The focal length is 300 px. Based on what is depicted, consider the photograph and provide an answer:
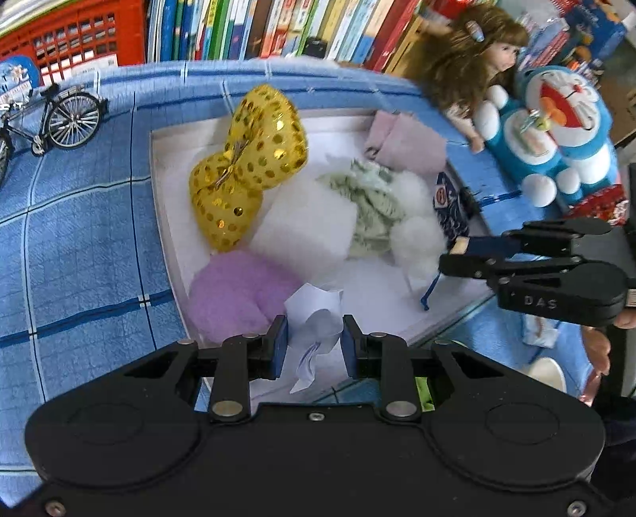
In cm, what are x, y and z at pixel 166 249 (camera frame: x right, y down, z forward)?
(-9.8, -0.1, 17.7)

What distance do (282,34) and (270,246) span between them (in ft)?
1.10

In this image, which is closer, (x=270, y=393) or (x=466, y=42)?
(x=270, y=393)

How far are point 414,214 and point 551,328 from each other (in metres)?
0.27

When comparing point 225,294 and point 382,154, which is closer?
point 225,294

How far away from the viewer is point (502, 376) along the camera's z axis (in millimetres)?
64

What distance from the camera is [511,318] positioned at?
0.28 metres

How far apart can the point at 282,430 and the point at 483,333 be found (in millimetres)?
279

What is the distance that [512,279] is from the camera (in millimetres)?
156

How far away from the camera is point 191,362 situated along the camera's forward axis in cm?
8.1

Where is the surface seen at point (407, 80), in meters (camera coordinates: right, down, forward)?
(0.157, -0.295, 0.437)

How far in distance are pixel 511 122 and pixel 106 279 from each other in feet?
1.82

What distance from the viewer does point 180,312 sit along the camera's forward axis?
15.9cm

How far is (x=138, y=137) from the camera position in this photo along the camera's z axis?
0.23 meters

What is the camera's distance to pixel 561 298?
4.75 inches

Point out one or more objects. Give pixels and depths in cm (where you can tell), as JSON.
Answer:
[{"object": "white tray", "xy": [159, 167]}, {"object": "crumpled white tissue", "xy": [316, 314], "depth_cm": 13.3}, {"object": "blue plush", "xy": [552, 131], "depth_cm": 32.2}, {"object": "model bicycle", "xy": [51, 119]}, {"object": "gold sequin bow", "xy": [246, 171], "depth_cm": 17.1}]

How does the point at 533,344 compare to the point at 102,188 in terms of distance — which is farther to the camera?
the point at 533,344

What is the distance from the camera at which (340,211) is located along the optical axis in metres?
0.20
